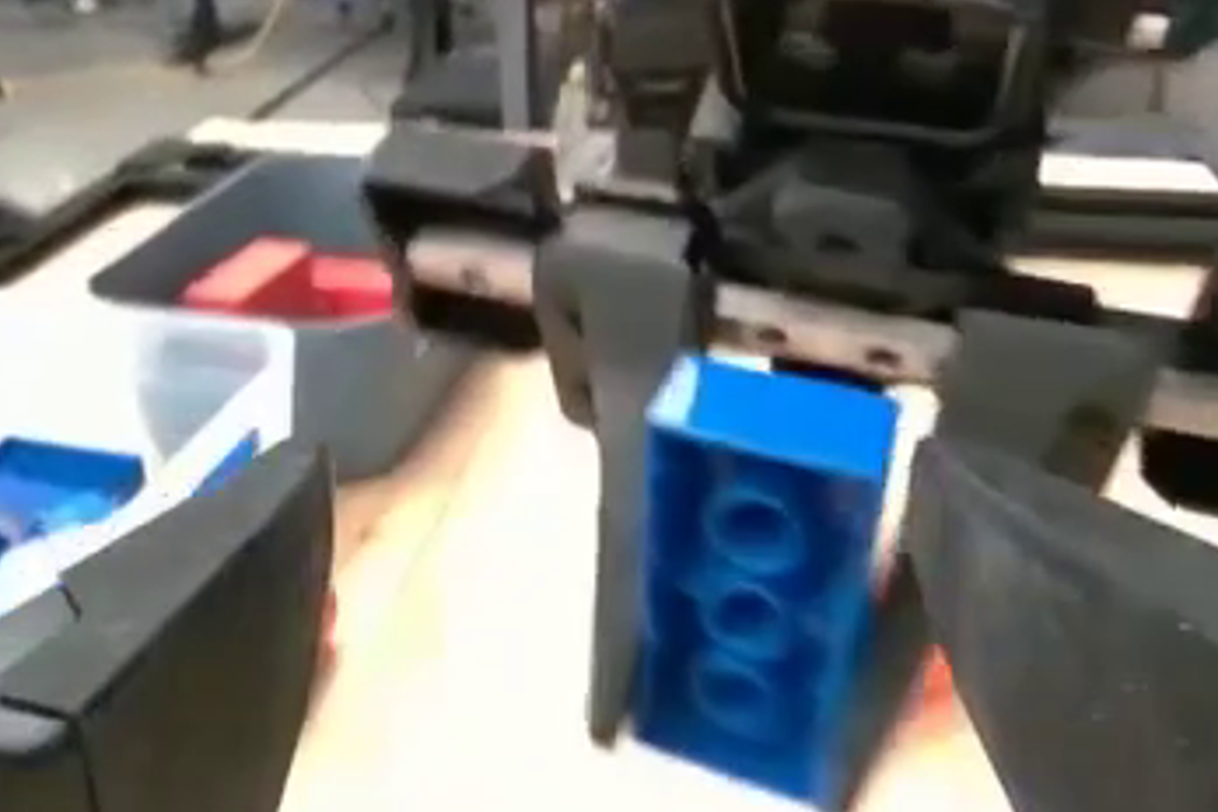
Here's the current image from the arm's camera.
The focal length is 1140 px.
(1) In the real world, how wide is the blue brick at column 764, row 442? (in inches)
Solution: About 1.2in.
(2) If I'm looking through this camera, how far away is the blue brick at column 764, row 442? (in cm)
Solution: Somewhere near 14.0cm.
